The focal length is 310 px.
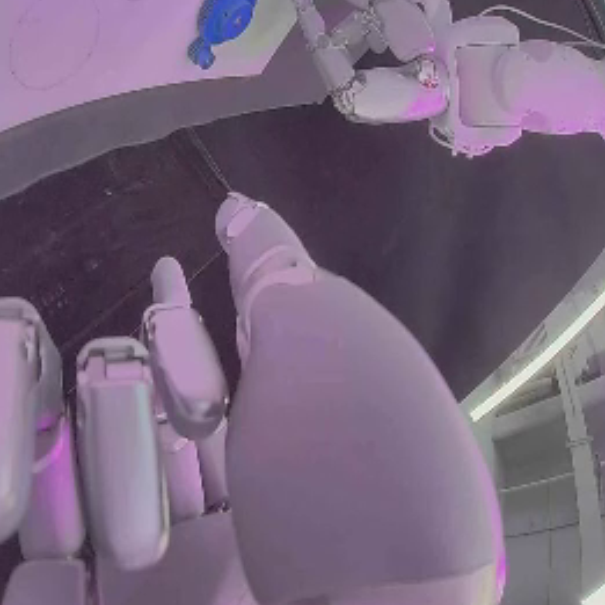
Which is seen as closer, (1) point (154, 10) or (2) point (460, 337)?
(1) point (154, 10)

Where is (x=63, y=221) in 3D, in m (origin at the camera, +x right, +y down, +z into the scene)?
(-0.588, -0.173, 0.624)

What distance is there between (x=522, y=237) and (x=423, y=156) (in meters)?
0.385

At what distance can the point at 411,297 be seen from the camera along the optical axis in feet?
3.085

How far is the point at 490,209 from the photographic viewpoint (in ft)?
2.733

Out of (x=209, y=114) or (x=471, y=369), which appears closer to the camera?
(x=209, y=114)

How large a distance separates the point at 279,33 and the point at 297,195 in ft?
1.730

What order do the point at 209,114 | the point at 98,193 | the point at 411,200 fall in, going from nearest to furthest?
1. the point at 209,114
2. the point at 98,193
3. the point at 411,200

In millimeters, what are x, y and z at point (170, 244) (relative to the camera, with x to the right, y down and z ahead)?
(-355, -129, 791)

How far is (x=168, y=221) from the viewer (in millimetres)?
812

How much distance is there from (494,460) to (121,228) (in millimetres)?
3185

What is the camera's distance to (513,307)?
0.905 meters

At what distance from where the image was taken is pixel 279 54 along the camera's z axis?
1.338 feet

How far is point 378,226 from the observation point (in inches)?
34.76

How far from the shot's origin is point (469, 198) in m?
0.834

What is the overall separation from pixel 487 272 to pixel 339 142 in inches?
21.23

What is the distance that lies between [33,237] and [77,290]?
16.6 cm

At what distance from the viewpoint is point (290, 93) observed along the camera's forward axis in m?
0.565

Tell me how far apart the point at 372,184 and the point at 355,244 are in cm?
14.5

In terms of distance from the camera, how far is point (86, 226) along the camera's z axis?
2.170ft

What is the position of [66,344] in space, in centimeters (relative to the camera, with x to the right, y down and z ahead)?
(-51.1, 6.9, 55.1)

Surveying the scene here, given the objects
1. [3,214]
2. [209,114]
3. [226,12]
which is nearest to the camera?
[226,12]

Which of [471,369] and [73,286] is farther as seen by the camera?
[471,369]
